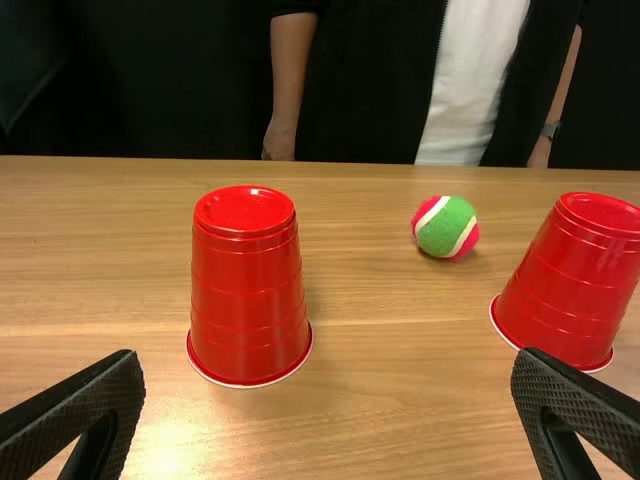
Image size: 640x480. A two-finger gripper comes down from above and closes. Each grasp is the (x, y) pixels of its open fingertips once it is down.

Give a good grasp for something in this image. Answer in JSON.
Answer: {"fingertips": [[173, 260], [316, 254]]}

